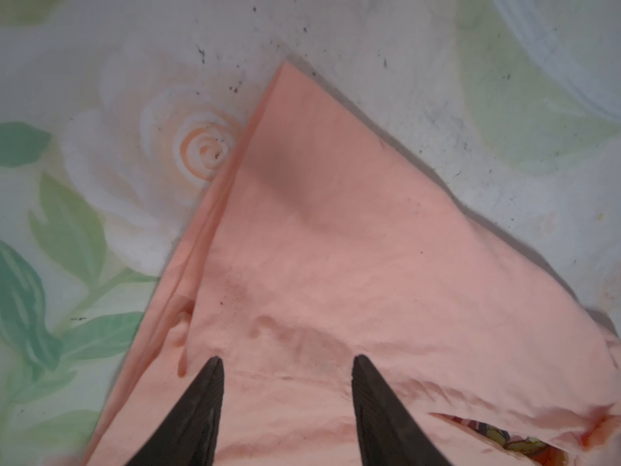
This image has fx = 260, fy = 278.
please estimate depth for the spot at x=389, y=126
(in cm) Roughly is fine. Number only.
15
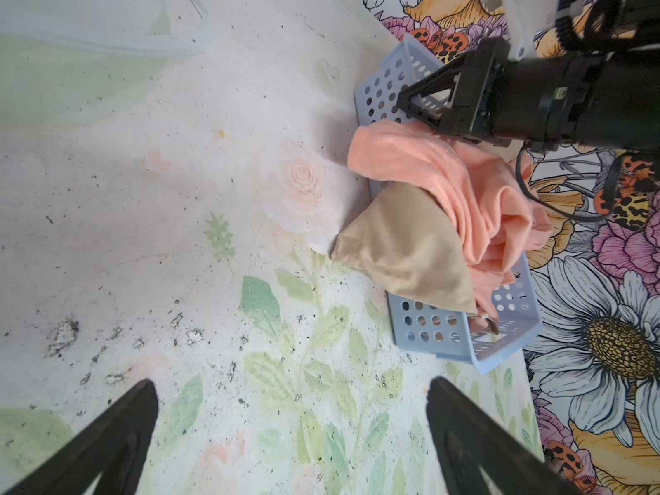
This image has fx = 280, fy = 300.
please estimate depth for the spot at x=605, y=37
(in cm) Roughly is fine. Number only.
21
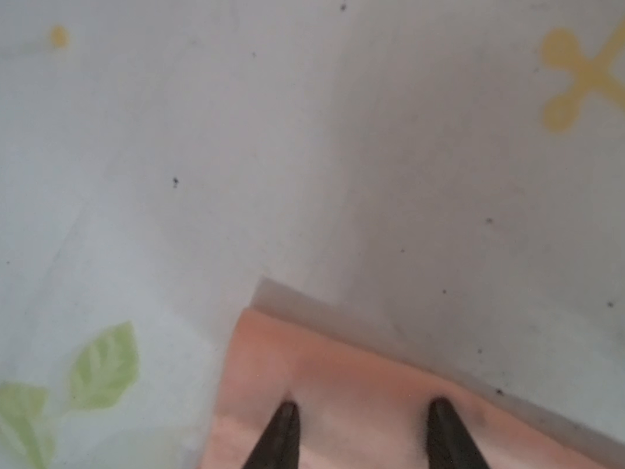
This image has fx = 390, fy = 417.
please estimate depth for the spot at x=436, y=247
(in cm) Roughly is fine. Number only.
9
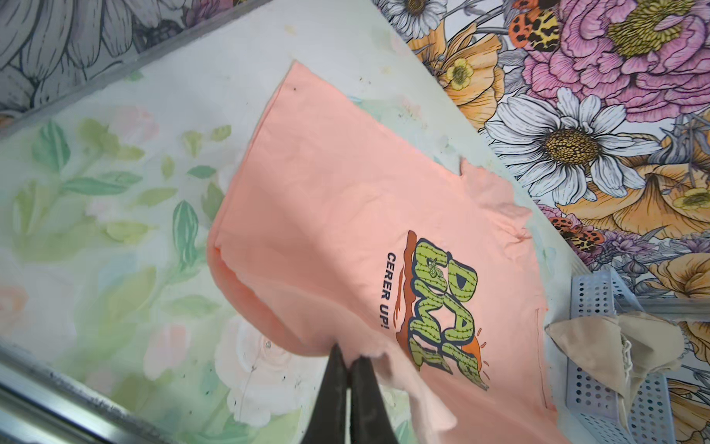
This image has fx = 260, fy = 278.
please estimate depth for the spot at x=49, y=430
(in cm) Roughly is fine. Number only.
19
